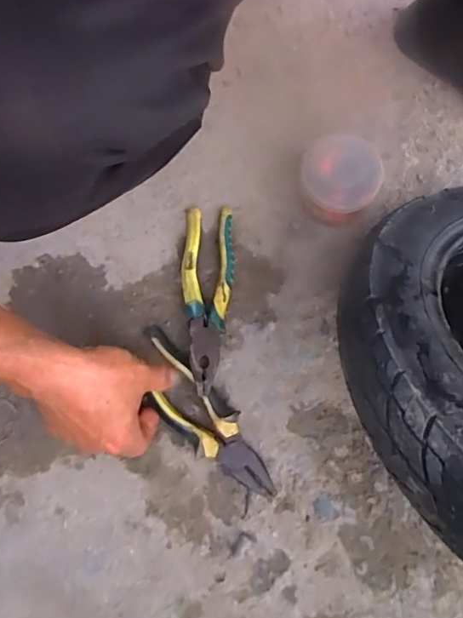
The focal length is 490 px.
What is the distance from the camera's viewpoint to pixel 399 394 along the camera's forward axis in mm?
313

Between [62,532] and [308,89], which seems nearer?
[62,532]

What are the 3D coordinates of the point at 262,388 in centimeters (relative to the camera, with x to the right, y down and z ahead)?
(3.2, 7.6, 52.1)

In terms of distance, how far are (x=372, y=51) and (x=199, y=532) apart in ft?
1.891

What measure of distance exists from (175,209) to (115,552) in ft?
1.117

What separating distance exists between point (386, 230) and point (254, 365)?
199mm

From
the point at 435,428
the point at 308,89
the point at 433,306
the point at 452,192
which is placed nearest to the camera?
the point at 435,428

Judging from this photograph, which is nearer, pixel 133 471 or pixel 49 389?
pixel 49 389

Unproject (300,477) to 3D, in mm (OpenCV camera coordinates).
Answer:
(68, 157, 511)

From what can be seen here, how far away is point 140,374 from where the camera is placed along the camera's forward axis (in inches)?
17.30

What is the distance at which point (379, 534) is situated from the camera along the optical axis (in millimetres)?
501

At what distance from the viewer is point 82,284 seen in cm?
54.4

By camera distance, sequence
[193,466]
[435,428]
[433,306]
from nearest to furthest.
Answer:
1. [435,428]
2. [433,306]
3. [193,466]

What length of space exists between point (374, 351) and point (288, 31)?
18.35 inches

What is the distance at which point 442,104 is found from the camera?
0.559 m

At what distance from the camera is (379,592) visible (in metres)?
0.496

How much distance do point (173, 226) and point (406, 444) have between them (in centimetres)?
34.3

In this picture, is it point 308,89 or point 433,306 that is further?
point 308,89

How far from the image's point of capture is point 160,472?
20.28 inches

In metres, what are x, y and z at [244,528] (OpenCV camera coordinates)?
(0.013, 0.198, 0.504)

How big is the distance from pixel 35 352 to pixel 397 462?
256 mm

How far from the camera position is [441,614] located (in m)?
0.491

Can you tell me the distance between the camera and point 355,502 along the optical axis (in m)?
0.505
